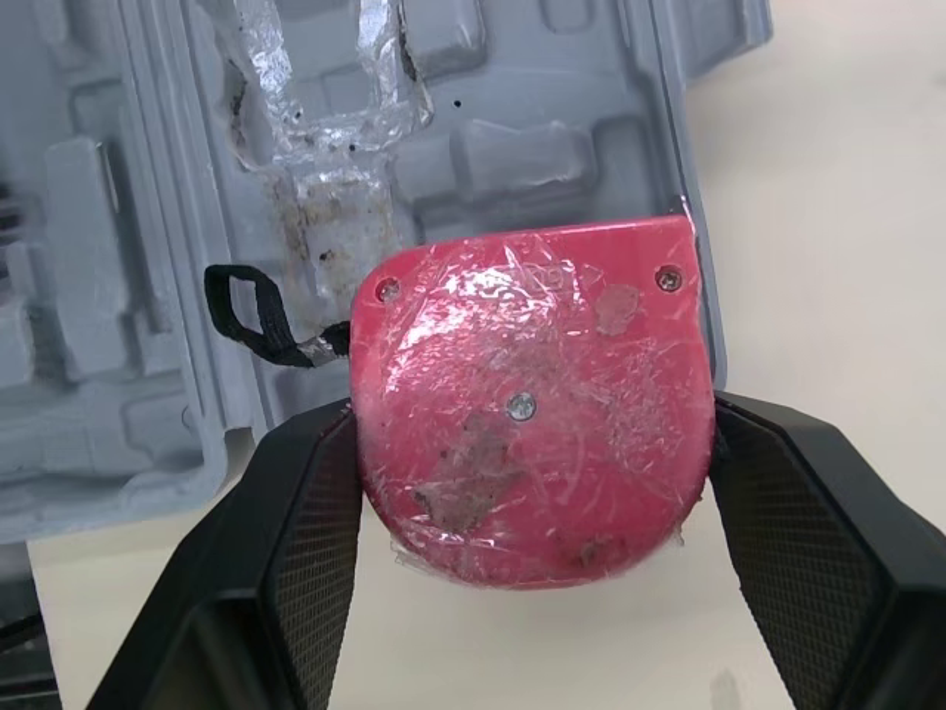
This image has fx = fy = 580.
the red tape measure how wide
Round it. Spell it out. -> Two inches
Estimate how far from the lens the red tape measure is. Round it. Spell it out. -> Three inches
